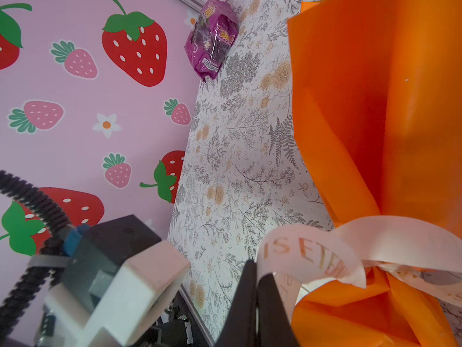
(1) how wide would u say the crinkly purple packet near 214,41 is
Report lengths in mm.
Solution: 116
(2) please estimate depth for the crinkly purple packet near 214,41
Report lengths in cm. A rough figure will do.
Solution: 52
